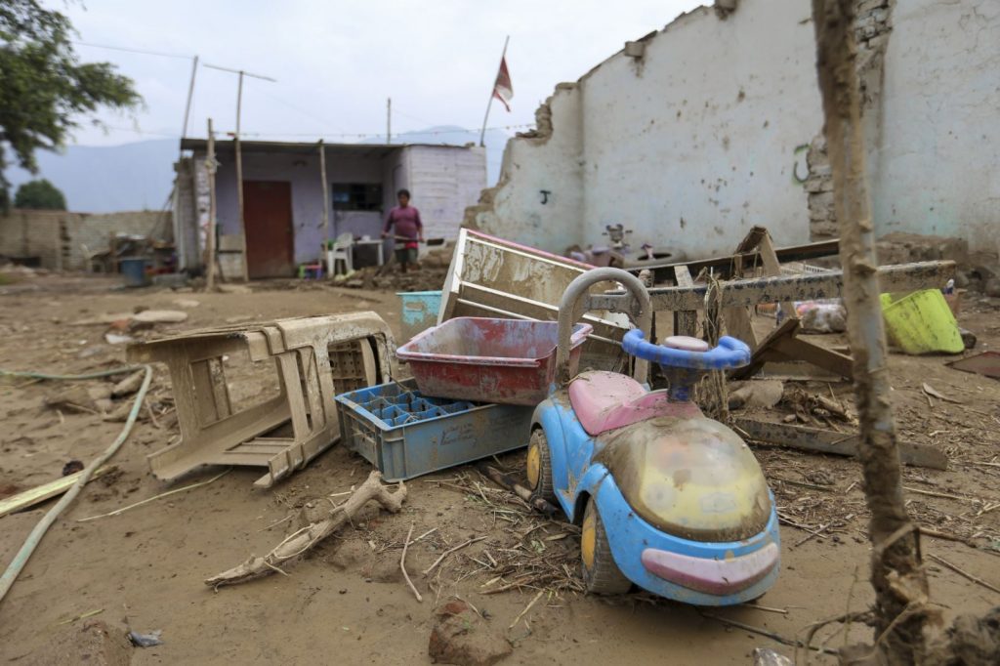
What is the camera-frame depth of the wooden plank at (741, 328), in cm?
370.5
